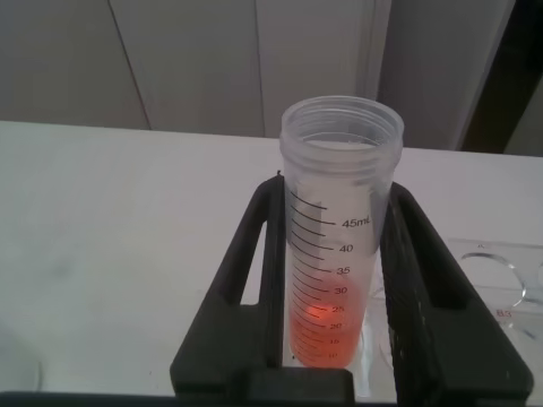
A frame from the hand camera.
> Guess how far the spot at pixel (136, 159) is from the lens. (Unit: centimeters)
Around 33.3 cm.
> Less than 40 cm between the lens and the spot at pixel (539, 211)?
Yes.
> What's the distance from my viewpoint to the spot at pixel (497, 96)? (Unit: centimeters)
Around 169.8 cm.
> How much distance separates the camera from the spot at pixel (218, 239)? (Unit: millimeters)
Around 268 mm.
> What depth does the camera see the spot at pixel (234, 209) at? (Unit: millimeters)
Around 288 mm.
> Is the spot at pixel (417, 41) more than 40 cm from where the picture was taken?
Yes.
